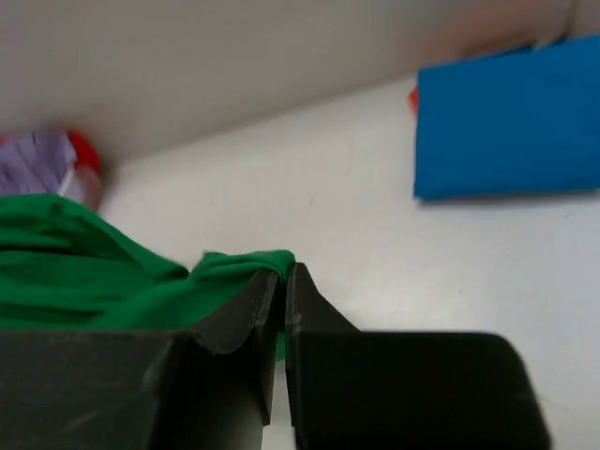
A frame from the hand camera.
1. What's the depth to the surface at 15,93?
70 centimetres
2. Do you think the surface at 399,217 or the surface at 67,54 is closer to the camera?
The surface at 399,217
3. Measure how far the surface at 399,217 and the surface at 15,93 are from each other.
75 centimetres
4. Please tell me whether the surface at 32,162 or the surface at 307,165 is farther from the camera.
The surface at 32,162
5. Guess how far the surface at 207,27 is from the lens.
58 centimetres
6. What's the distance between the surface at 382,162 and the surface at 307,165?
13 centimetres
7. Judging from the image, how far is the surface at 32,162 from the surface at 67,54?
30 centimetres
